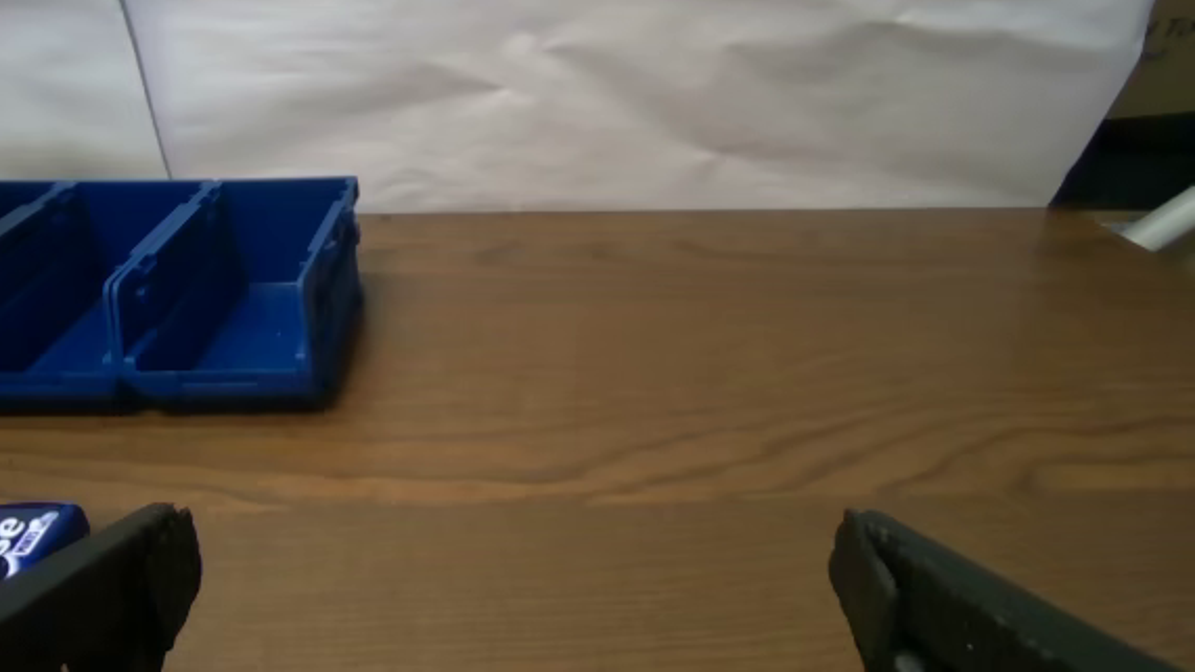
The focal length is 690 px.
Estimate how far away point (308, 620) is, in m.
0.27
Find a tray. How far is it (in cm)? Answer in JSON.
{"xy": [233, 317], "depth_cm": 45.6}
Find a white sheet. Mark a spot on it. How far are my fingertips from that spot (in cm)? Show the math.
Where the fingertips would meet: at (523, 512), depth ≈ 9.9 cm
White sheet: at (651, 63), depth ≈ 54.4 cm
Ahead = object depth - fingertip depth = 54.4 - 9.9 = 44.5 cm
Right of the fingertips ≈ 10.3 cm
Down from the fingertips ≈ -22.0 cm
Total distance = sqrt(ahead^2 + right^2 + down^2) = sqrt(44.5^2 + 10.3^2 + (-22.0)^2) = 50.7 cm
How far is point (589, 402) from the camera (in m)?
0.39
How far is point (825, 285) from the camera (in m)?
0.50
